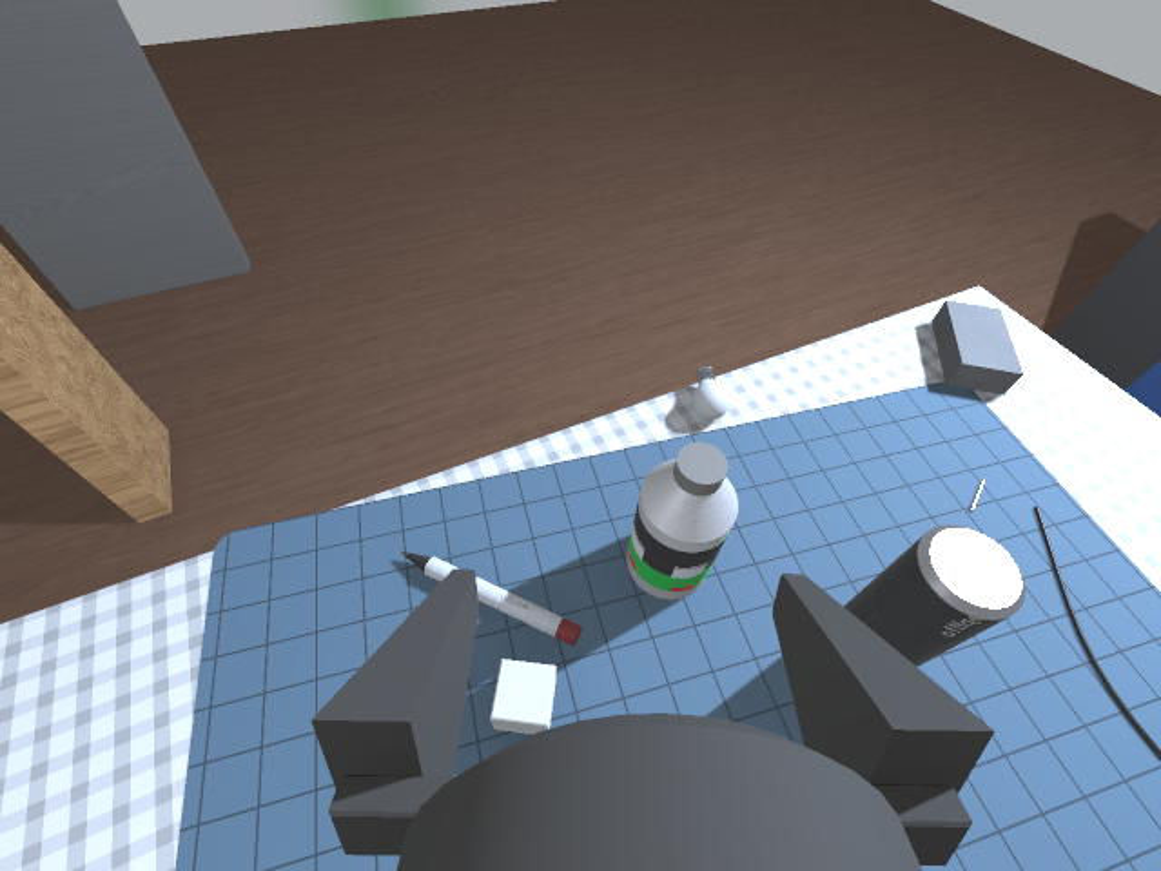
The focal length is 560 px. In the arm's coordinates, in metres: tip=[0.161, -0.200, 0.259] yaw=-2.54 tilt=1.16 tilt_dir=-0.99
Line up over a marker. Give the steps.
Marker: at (505, 601)
Where the gripper would land, going straight down: (582, 761)
Offset right in the picture: about -0.056 m
Offset up in the picture: about 0.095 m
Picture right, in the arm's axes = (cos(yaw), sin(yaw)) = (cos(-2.54), sin(-2.54)) = (-0.824, -0.566)
Picture up, in the arm's axes = (-sin(yaw), cos(yaw)) = (0.566, -0.824)
Move = offset right * picture right + offset up * picture up = -0.056 * (-0.824, -0.566) + 0.095 * (0.566, -0.824) = (0.100, -0.047) m
Goal = tip + move = (0.161, -0.200) + (0.100, -0.047) = (0.261, -0.247) m
Length of the move = sqrt(0.100^2 + (-0.047)^2) = 0.110 m
Lined up already (within 0.02 m)? 0.110 >= 0.02, so no
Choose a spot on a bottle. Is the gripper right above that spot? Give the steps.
Bottle: at (681, 521)
Where the gripper would land, going straight down: (582, 761)
Offset right in the picture: about 0.055 m
Offset up in the picture: about 0.114 m
Picture right, in the arm's axes = (cos(yaw), sin(yaw)) = (cos(-2.54), sin(-2.54)) = (-0.824, -0.566)
Picture up, in the arm's axes = (-sin(yaw), cos(yaw)) = (0.566, -0.824)
Move = offset right * picture right + offset up * picture up = 0.055 * (-0.824, -0.566) + 0.114 * (0.566, -0.824) = (0.019, -0.125) m
Goal = tip + move = (0.161, -0.200) + (0.019, -0.125) = (0.180, -0.325) m
Length of the move = sqrt(0.019^2 + (-0.125)^2) = 0.126 m
Lined up (within 0.02 m)? 0.126 >= 0.02, so no
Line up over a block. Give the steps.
Block: at (523, 697)
Where the gripper would land, going straight down: (582, 761)
Offset right in the picture: about -0.038 m
Offset up in the picture: about 0.028 m
Picture right, in the arm's axes = (cos(yaw), sin(yaw)) = (cos(-2.54), sin(-2.54)) = (-0.824, -0.566)
Picture up, in the arm's axes = (-sin(yaw), cos(yaw)) = (0.566, -0.824)
Move = offset right * picture right + offset up * picture up = -0.038 * (-0.824, -0.566) + 0.028 * (0.566, -0.824) = (0.047, -0.002) m
Goal = tip + move = (0.161, -0.200) + (0.047, -0.002) = (0.208, -0.202) m
Length of the move = sqrt(0.047^2 + (-0.002)^2) = 0.047 m
Lined up already (within 0.02 m)? 0.047 >= 0.02, so no
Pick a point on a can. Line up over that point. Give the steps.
Can: at (940, 592)
Where the gripper would land, going straight down: (582, 761)
Offset right in the picture: about 0.177 m
Offset up in the picture: about 0.060 m
Picture right, in the arm's axes = (cos(yaw), sin(yaw)) = (cos(-2.54), sin(-2.54)) = (-0.824, -0.566)
Picture up, in the arm's axes = (-sin(yaw), cos(yaw)) = (0.566, -0.824)
Move = offset right * picture right + offset up * picture up = 0.177 * (-0.824, -0.566) + 0.060 * (0.566, -0.824) = (-0.112, -0.150) m
Goal = tip + move = (0.161, -0.200) + (-0.112, -0.150) = (0.049, -0.350) m
Length of the move = sqrt((-0.112)^2 + (-0.150)^2) = 0.187 m
Lined up already (within 0.02 m)? 0.187 >= 0.02, so no
